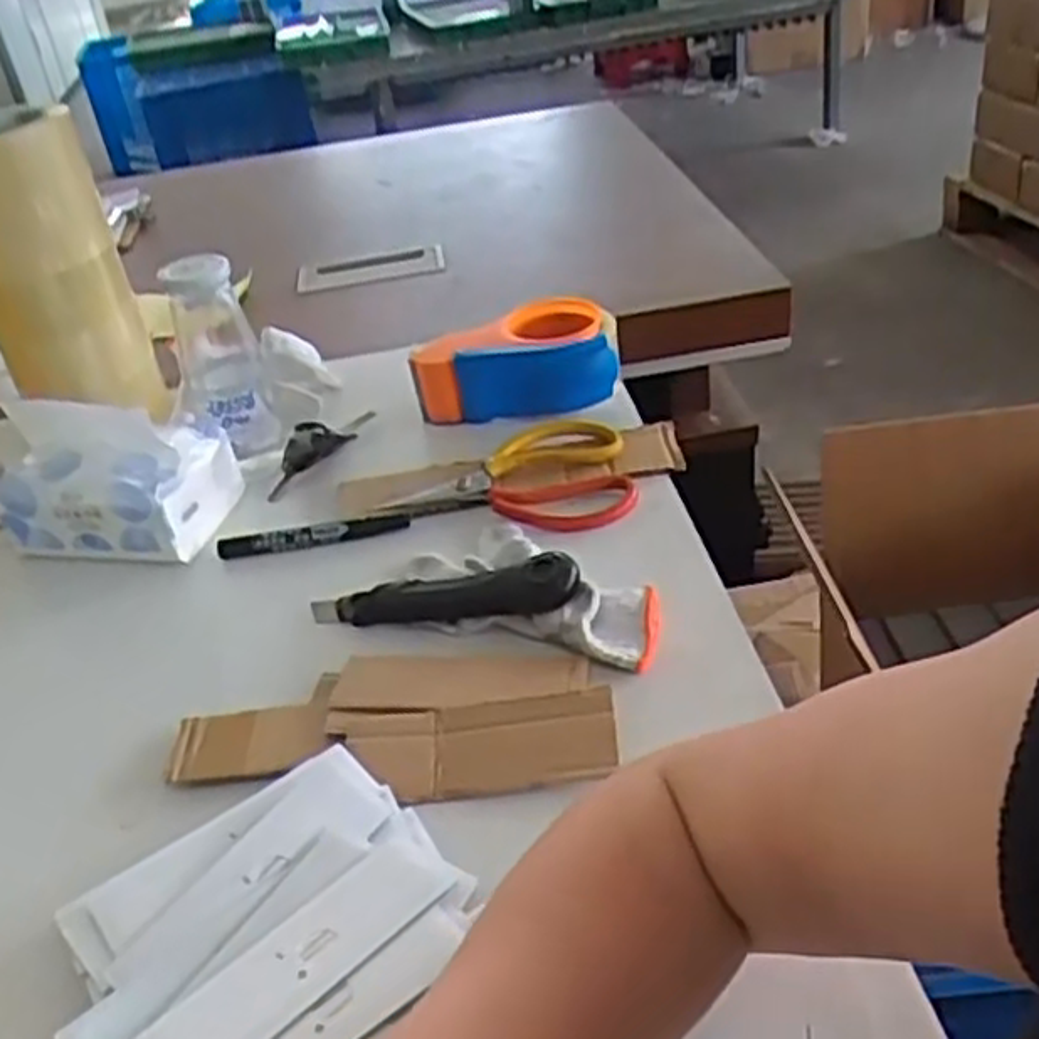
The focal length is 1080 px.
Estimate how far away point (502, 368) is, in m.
0.83
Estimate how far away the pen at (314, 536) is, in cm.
74.2
